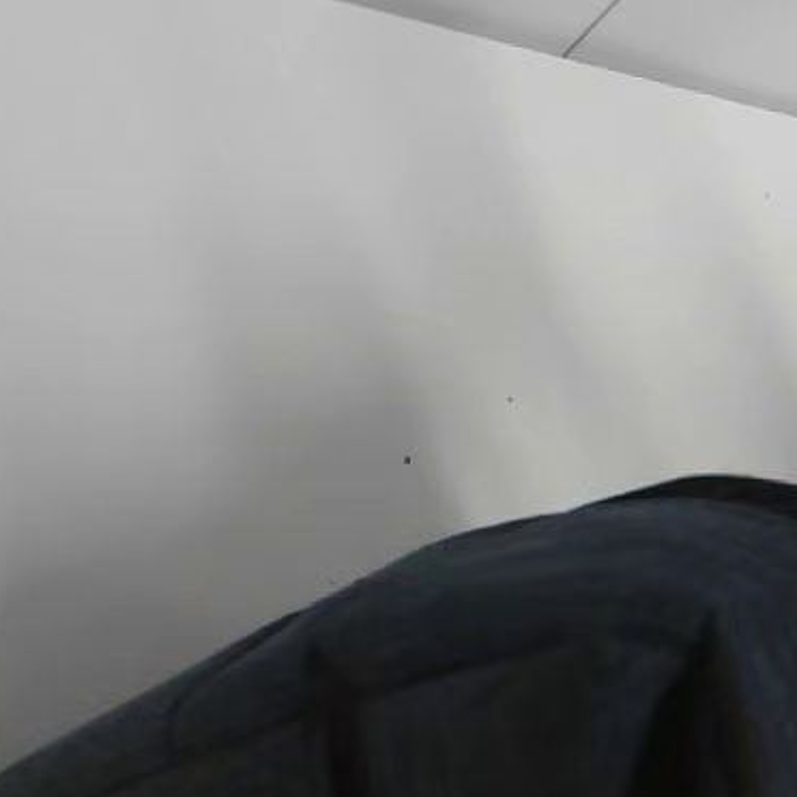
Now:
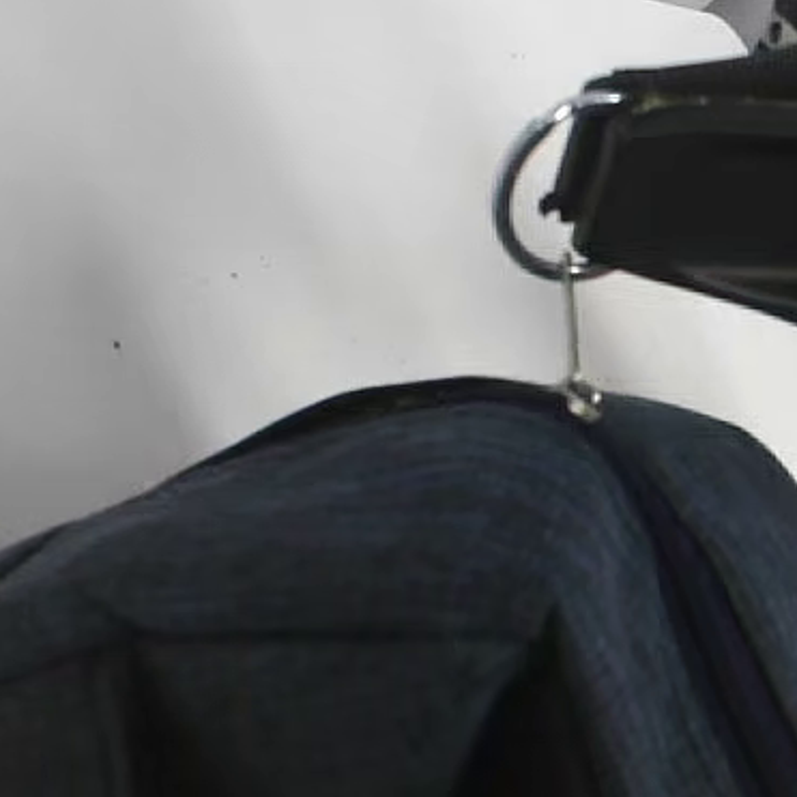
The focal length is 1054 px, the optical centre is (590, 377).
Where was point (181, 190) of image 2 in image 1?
[469, 315]
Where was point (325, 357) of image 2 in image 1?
[582, 484]
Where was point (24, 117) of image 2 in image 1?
[347, 244]
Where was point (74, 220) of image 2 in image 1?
[378, 339]
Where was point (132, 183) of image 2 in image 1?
[429, 308]
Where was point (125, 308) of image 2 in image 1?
[414, 424]
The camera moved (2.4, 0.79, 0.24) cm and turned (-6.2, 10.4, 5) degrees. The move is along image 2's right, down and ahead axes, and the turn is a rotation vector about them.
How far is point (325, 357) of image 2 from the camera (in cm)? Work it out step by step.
Match in image 1: (582, 484)
Lens distortion: small
With the camera's turn undone = (582, 484) rotated by (6.2, -10.4, -5) degrees = (393, 379)
Shift in x = 393 − 325 = 68 px
Pixels from centre = 393 − 590 = -197 px
Depth = (focal length × move right − pixels from centre × move ahead) / shift = (1054 × 2.4 − (-197) × 0.24) / 68 = (2529.6 − (-47.28)) / 68 = 2576.88 / 68 = 37.9 cm
